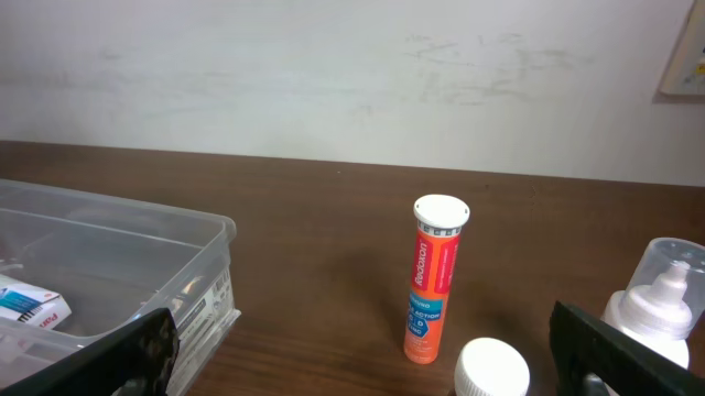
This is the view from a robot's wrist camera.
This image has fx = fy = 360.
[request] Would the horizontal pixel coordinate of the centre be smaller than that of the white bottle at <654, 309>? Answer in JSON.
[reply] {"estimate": "yes"}
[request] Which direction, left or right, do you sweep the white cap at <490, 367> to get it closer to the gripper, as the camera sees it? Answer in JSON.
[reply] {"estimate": "left"}
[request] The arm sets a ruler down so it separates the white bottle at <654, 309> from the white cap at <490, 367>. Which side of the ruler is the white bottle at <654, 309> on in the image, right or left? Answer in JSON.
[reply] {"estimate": "right"}
